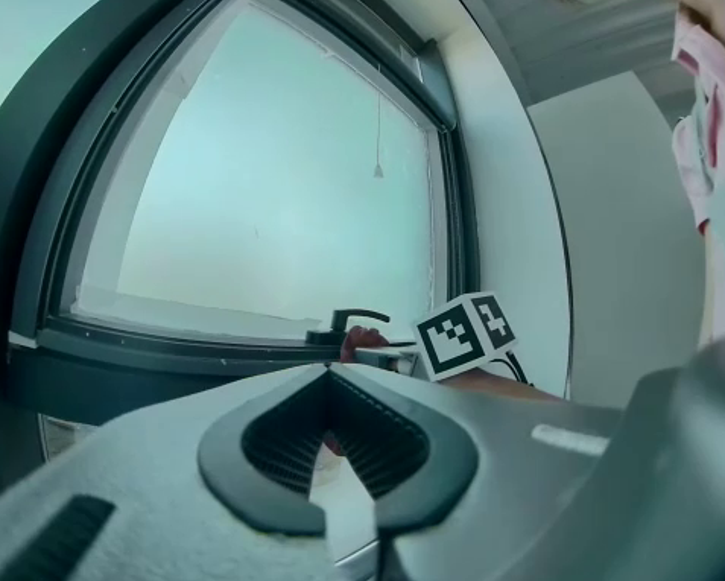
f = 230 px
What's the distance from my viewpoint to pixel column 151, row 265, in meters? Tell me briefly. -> Pixel column 151, row 265 is at a depth of 0.216 meters.
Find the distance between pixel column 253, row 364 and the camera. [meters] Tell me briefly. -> In this image, the depth of pixel column 253, row 364 is roughly 0.242 meters.
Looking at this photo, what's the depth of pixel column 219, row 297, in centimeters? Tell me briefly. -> Seen from the camera, pixel column 219, row 297 lies at a depth of 28.2 centimeters.
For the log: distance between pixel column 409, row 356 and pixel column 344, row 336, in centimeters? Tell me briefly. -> The distance of pixel column 409, row 356 from pixel column 344, row 336 is about 16.2 centimeters.
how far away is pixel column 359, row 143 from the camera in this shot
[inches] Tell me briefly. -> In camera coordinates, pixel column 359, row 143 has a depth of 19.3 inches.
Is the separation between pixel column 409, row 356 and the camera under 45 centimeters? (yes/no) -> yes
